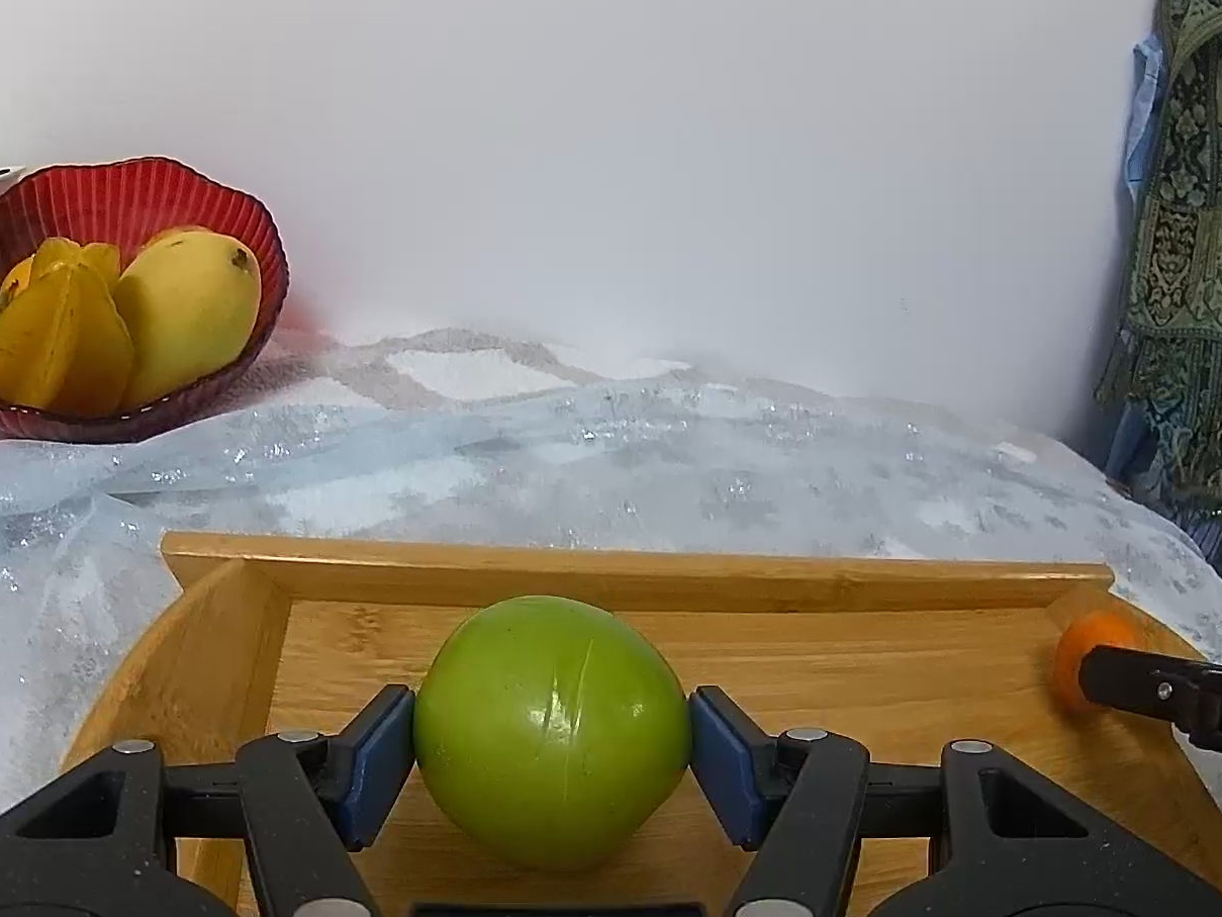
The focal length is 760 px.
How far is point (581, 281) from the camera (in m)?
0.538
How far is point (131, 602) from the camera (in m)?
0.229
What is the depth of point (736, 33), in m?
0.441
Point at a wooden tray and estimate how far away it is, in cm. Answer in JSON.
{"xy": [906, 657], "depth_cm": 24.5}
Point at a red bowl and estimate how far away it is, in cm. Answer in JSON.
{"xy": [131, 201], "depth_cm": 40.2}
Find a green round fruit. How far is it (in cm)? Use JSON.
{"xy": [552, 721], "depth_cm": 12.7}
